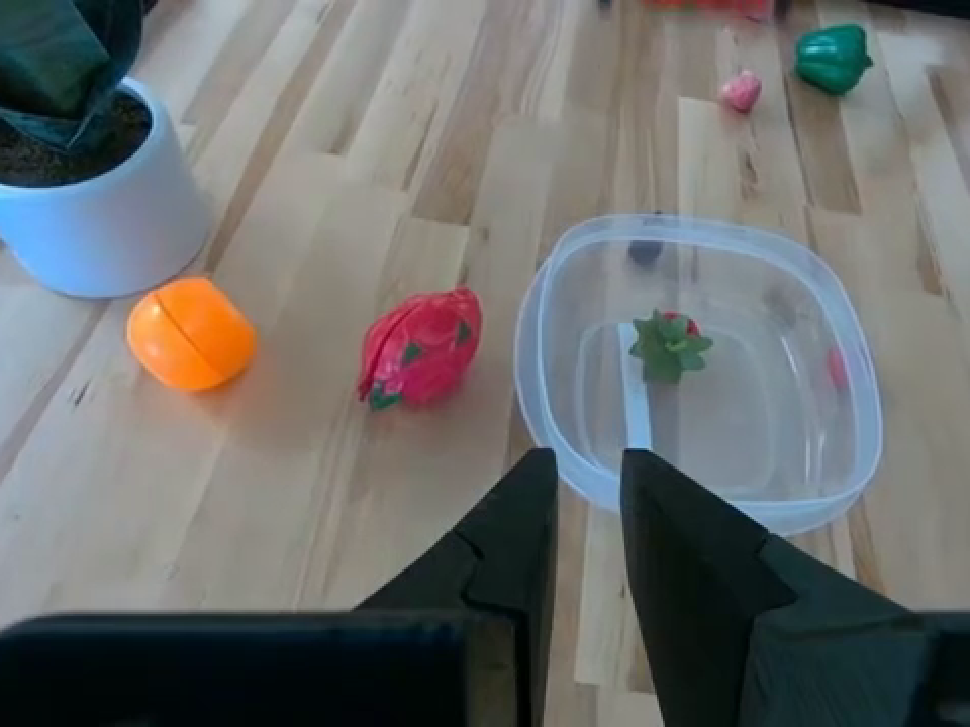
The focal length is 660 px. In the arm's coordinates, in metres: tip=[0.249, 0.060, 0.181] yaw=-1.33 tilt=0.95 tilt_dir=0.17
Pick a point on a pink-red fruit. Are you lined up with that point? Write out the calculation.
Pink-red fruit: at (419, 346)
Going straight down, the gripper lands at: (520, 683)
Error right in the image ~ -0.053 m
Error up in the image ~ 0.133 m
Image right, in the arm's axes = (cos(yaw), sin(yaw)) = (cos(-1.33), sin(-1.33)) = (0.238, -0.971)
Image up, in the arm's axes = (-sin(yaw), cos(yaw)) = (0.971, 0.238)
Move = error right * image right + error up * image up = -0.053 * (0.238, -0.971) + 0.133 * (0.971, 0.238) = (0.117, 0.083) m
Target = tip + move = (0.249, 0.060) + (0.117, 0.083) = (0.366, 0.143) m
Distance to move = sqrt(0.117**2 + 0.083**2) = 0.143 m
Lined up (within 0.02 m)? 0.143 >= 0.02, so no
